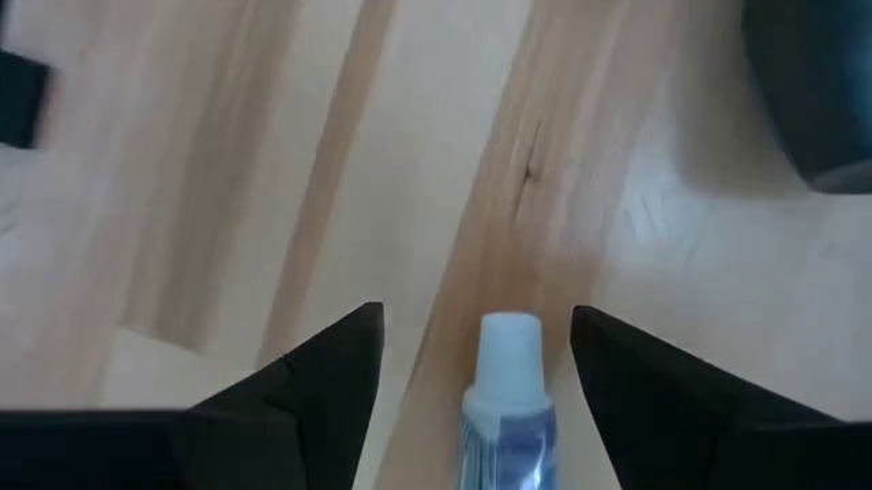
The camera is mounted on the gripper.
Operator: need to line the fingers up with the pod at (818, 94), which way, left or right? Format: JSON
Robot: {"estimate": "right"}
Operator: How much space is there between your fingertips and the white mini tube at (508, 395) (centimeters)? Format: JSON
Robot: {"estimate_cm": 1.9}
